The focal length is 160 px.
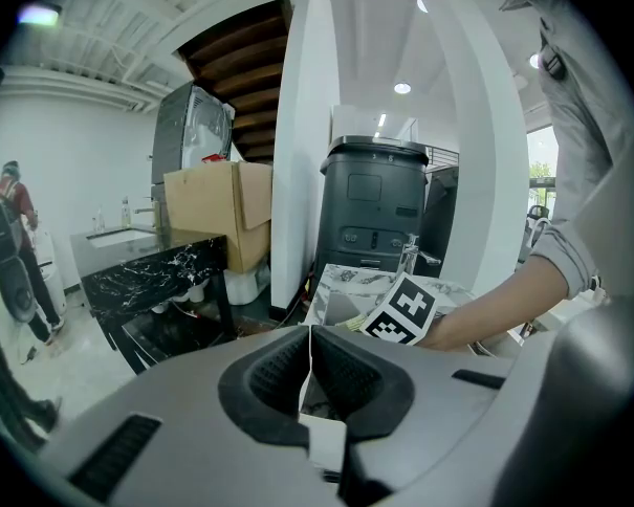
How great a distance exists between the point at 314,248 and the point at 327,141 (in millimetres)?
1180

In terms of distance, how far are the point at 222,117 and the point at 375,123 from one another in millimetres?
4674

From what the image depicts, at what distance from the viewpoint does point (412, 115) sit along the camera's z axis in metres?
3.485

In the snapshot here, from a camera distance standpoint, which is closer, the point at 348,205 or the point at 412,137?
the point at 348,205

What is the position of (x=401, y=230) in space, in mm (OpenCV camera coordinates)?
(434, -113, 756)

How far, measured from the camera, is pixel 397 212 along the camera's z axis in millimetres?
734

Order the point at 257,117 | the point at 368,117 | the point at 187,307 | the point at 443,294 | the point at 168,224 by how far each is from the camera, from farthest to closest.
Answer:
the point at 368,117, the point at 257,117, the point at 187,307, the point at 168,224, the point at 443,294

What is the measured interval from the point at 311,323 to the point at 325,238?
0.654 m

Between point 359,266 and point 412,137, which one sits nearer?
point 359,266

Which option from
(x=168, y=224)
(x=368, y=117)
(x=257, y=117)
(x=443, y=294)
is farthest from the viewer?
(x=368, y=117)

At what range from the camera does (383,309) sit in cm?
18.3

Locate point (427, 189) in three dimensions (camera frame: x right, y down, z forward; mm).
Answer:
(813, -468, 992)

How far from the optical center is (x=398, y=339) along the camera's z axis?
0.180m

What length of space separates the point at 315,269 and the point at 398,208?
56.8 cm

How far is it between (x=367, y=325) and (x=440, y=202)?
107.6cm

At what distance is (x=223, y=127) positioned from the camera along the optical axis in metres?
1.125

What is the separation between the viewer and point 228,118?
1.157 metres

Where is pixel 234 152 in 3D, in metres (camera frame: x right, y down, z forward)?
(-1.334, -1.642, 2.116)

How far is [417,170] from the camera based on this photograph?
2.231ft

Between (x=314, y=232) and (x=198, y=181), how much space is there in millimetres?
963

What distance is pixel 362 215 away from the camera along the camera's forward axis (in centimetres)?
76.3

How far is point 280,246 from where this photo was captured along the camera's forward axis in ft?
2.634
